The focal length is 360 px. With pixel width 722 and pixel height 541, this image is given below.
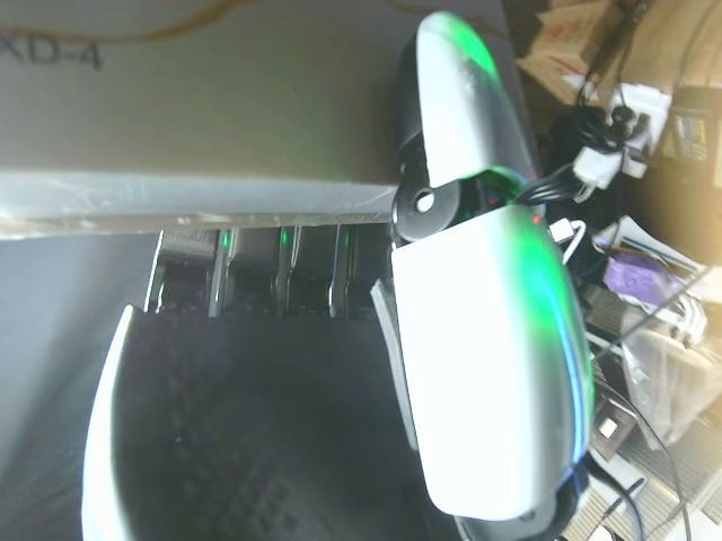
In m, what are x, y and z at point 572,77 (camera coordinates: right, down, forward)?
(0.409, -0.418, 0.672)

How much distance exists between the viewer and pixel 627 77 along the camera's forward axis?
1.694 ft

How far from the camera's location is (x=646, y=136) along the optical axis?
54.3 centimetres

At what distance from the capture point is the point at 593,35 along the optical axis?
592mm

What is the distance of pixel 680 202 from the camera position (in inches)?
23.97

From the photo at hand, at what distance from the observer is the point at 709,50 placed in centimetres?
43.2

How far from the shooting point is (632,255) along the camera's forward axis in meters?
0.75

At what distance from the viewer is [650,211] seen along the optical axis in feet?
2.13

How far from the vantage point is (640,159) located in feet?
1.94

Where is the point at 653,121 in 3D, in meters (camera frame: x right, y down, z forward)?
(0.438, -0.257, 0.513)

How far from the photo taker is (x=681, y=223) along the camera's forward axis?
0.63m

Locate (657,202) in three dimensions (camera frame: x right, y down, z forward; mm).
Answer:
(543, -165, 635)
